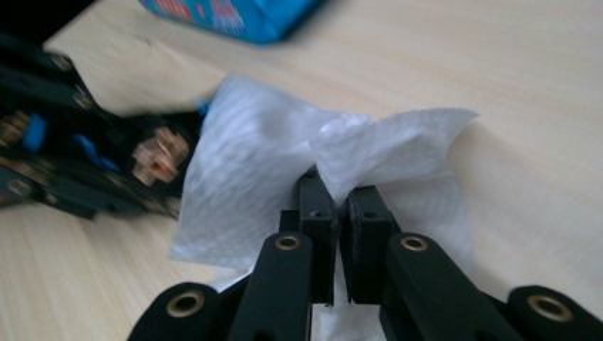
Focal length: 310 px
Say the depth of the white wipe located at column 285, row 162. Reply in plain English.
The estimated depth of the white wipe located at column 285, row 162 from the camera is 9.7cm.
Is point column 536, row 17 less than 30cm out from the lens? Write 1 for yes and 0 for no.
1
Do you think point column 29, row 85 or point column 408, row 182 is closer to the camera? Reply in plain English.
Between point column 29, row 85 and point column 408, row 182, the lens is nearest to point column 408, row 182.
